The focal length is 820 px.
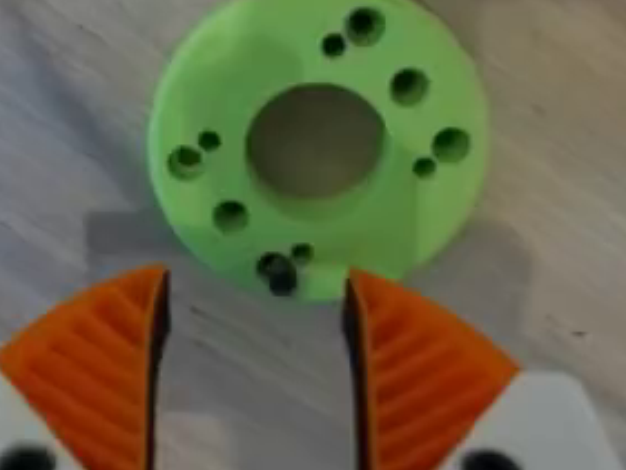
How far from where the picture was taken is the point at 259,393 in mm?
266

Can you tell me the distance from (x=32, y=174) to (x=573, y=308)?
0.555 feet

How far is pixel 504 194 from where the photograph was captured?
0.800 ft

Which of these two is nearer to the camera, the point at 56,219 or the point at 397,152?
the point at 397,152

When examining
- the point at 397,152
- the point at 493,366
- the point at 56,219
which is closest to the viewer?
the point at 493,366

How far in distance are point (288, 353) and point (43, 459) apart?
0.143 m

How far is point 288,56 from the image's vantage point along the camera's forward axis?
203 mm

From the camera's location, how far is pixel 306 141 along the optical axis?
0.229 meters

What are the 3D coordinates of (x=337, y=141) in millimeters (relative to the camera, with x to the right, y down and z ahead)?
(6, -26, 229)

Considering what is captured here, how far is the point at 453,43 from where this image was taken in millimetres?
205

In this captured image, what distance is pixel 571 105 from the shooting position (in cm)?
23.4

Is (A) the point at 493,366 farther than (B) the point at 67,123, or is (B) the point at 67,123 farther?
(B) the point at 67,123

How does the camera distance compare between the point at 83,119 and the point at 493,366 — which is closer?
the point at 493,366

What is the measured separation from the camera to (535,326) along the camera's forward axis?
0.261 m

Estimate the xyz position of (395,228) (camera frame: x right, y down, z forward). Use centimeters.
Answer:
(2.1, -0.2, 21.9)

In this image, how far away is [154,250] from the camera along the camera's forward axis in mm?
244

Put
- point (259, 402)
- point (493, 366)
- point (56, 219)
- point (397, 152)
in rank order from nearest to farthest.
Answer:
point (493, 366)
point (397, 152)
point (56, 219)
point (259, 402)

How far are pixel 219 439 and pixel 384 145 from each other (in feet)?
0.387

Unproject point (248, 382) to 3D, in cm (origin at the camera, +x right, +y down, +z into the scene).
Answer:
(-2.1, 4.8, 26.4)

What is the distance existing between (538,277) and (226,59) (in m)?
0.118

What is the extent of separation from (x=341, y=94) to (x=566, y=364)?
11.5cm

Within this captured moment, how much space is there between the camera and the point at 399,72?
21.4 centimetres
